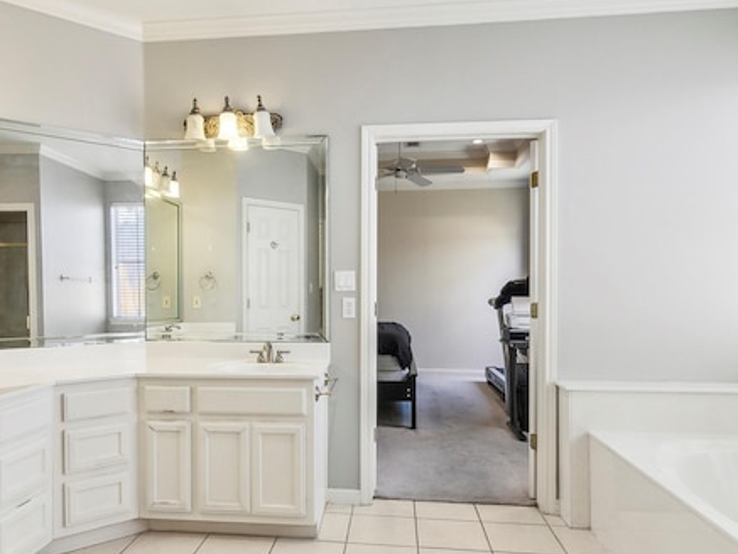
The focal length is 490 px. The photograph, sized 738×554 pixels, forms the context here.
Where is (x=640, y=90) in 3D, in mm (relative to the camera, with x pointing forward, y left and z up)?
(2814, -1429, 986)

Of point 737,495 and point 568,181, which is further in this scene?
point 568,181

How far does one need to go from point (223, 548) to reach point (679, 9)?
3.58 metres

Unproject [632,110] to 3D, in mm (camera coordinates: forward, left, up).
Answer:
(2808, -1386, 879)

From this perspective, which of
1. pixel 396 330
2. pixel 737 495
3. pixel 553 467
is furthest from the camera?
pixel 396 330

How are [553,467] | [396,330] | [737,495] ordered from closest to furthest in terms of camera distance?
[737,495] → [553,467] → [396,330]

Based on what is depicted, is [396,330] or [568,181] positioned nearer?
[568,181]

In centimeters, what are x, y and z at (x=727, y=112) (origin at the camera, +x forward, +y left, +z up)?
(281, -186, 85)

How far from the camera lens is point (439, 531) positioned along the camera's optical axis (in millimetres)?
2481

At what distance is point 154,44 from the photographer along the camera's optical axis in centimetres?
286

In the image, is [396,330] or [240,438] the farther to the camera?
[396,330]

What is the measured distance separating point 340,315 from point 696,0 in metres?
2.48

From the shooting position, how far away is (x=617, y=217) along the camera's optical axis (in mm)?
2792

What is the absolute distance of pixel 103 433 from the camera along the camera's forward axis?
2184mm

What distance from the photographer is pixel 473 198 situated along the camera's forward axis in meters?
6.79

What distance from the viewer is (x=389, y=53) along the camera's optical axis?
2.84 m

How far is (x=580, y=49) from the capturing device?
111 inches

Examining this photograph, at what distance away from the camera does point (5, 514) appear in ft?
5.76

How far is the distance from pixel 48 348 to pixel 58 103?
4.45ft

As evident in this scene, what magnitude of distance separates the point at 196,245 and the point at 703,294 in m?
2.81

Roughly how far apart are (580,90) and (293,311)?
199 cm

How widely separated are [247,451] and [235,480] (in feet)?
0.51

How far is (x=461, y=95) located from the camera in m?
2.82
